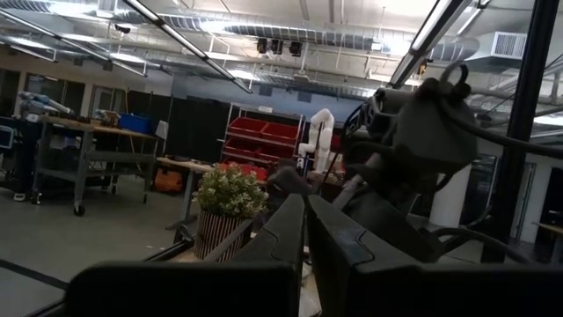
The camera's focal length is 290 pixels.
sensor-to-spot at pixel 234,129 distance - 3.82 meters
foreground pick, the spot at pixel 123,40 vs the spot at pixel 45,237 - the spot at pixel 45,237
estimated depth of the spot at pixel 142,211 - 3.60 meters
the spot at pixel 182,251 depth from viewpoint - 0.70 meters
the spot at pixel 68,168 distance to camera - 3.45 meters
